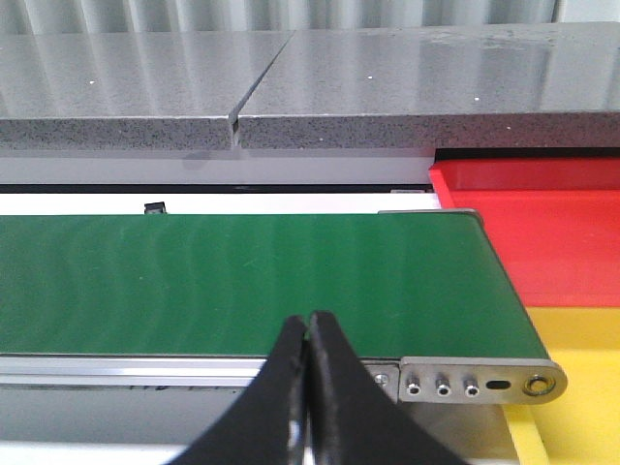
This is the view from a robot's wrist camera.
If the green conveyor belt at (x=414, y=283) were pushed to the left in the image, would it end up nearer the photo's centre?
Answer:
Yes.
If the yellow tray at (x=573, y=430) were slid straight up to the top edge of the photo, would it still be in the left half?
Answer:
No.
